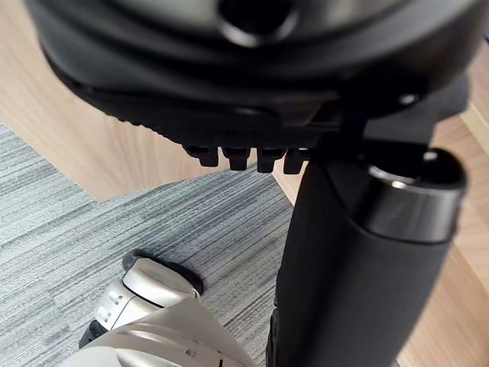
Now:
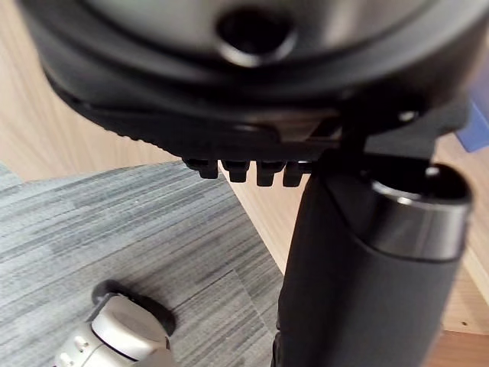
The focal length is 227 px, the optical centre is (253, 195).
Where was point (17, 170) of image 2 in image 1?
[95, 194]
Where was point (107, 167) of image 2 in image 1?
[170, 181]
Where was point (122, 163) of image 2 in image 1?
[184, 176]
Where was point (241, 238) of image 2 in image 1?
hidden
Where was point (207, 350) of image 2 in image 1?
hidden
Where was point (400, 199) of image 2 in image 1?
moved
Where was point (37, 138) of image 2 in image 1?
[117, 165]
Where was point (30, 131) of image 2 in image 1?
[113, 160]
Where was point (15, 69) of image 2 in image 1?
hidden
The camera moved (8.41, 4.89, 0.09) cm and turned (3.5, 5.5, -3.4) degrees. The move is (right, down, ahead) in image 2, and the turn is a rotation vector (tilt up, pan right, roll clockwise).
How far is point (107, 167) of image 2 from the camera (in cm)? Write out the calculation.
In image 1: (170, 181)
Lens distortion: small
Without the rotation = (170, 181) rotated by (-3.5, -5.5, 3.4) degrees = (145, 189)
Parallax in x = 145 − 107 = 38 px
Pixels from centre = 145 − 253 = -108 px
Depth = (focal length × move right − pixels from centre × move ahead) ÷ parallax = (227 × 8.41 − (-108) × 0.09) ÷ 38 = (1909.07 − (-9.72)) ÷ 38 = 1918.79 ÷ 38 = 50.5 cm
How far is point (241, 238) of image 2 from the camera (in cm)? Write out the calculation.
In image 1: hidden, so can't triangulate
Estimated depth ≈ 63.8 cm
